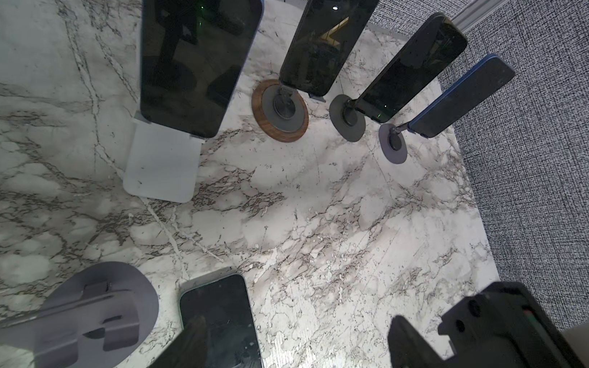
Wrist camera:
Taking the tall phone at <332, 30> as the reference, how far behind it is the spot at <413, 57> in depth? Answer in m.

0.052

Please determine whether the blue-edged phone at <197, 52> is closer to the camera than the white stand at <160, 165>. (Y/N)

Y

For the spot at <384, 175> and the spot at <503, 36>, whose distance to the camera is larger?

spot at <503, 36>

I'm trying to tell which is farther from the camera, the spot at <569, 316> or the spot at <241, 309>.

spot at <569, 316>

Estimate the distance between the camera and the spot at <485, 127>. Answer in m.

0.657

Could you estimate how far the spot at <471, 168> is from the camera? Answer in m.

0.691

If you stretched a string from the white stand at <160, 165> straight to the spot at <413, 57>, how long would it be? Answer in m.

0.338

